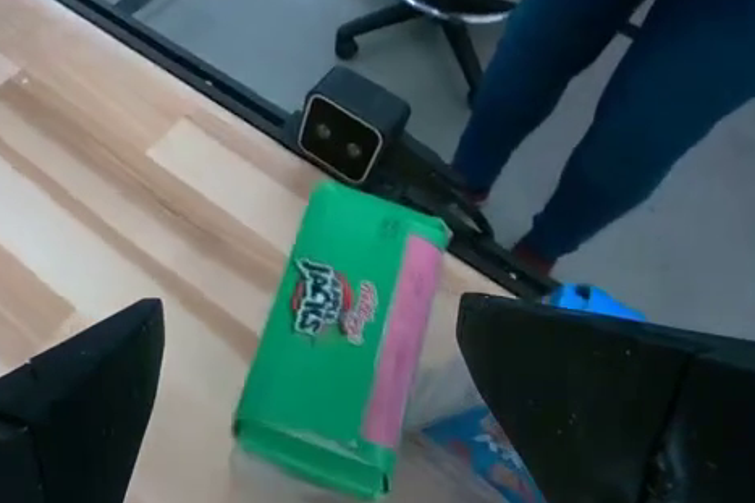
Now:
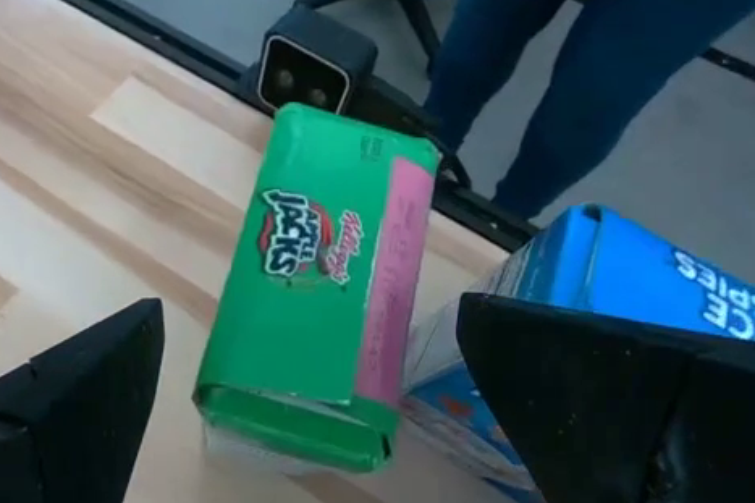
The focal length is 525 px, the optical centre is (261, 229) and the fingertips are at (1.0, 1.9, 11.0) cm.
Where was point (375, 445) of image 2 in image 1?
[377, 481]
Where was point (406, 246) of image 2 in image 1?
[414, 312]
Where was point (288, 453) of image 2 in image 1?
[304, 480]
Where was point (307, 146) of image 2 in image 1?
[336, 224]
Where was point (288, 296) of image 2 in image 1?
[312, 352]
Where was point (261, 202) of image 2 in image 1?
[294, 268]
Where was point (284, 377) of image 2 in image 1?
[305, 419]
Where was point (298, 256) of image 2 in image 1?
[322, 318]
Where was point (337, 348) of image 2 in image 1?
[350, 398]
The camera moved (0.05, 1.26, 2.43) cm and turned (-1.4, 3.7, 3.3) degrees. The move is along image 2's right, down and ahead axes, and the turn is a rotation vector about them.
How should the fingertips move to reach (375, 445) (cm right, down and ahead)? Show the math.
Match in image 1: (377, 481)
Lens distortion: small
With the camera's turn undone = (377, 481) rotated by (1.4, -3.7, -3.3) degrees = (354, 456)
Parallax in x = 354 - 375 = -21 px
Pixels from centre = 354 - 261 = 93 px
Depth = (focal length * move right - pixels from centre * move ahead) / parallax = (525 * 0.05 - 93 * 2.43) / (-21) = (26.25 - 225.99) / (-21) = -199.74 / (-21) = 9.5 cm
Right of the camera = (x - centre x) * depth / focal length = (375 - 261) * 9.5 / 525 = 2.1 cm
Down from the camera = (y - centre y) * depth / focal length = (445 - 229) * 9.5 / 525 = 3.9 cm
Offset = (right, down, depth) - fingertips = (2.1, 3.9, 9.5) - (1.0, 1.9, 11.0) = (1.1, 2.0, -1.5) cm
Between the fingers? maybe
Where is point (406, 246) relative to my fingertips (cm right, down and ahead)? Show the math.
Match in image 1: (414, 312)
Lens distortion: small
With the camera's turn undone = (414, 312) rotated by (1.4, -3.7, -3.3) degrees = (381, 290)
Parallax in y = 290 - 246 = 44 px
Pixels from centre = 290 - 229 = 61 px
Depth = (focal length * move down - pixels from centre * move ahead) / parallax = (525 * 1.26 - 61 * 2.43) / 44 = (661.5 - 148.23) / 44 = 513.27 / 44 = 11.7 cm
Right of the camera = (x - centre x) * depth / focal length = (406 - 261) * 11.7 / 525 = 3.2 cm
Down from the camera = (y - centre y) * depth / focal length = (246 - 229) * 11.7 / 525 = 0.4 cm
Offset = (right, down, depth) - fingertips = (3.2, 0.4, 11.7) - (1.0, 1.9, 11.0) = (2.2, -1.5, 0.7) cm
Between the fingers? maybe
